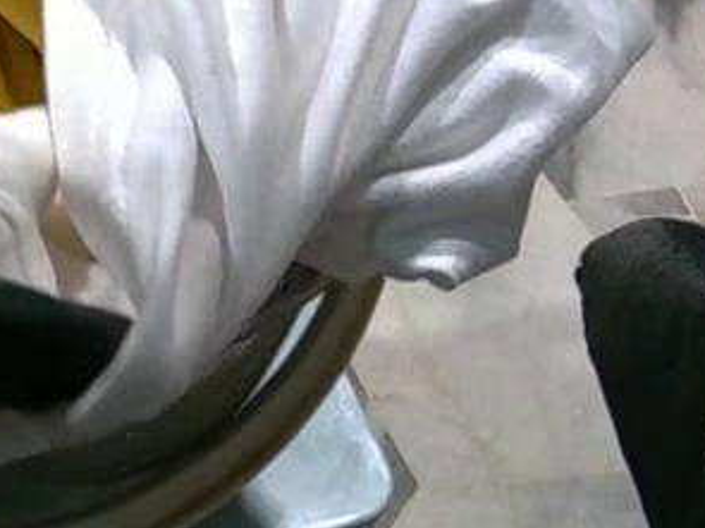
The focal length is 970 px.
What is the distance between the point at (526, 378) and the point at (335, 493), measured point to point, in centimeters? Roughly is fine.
44 cm
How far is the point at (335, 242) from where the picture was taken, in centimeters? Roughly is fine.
22 cm
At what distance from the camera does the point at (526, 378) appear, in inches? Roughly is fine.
36 in
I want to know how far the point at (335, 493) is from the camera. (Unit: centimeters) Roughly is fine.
50 cm
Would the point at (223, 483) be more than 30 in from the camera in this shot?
nope
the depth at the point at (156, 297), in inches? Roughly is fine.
7 in
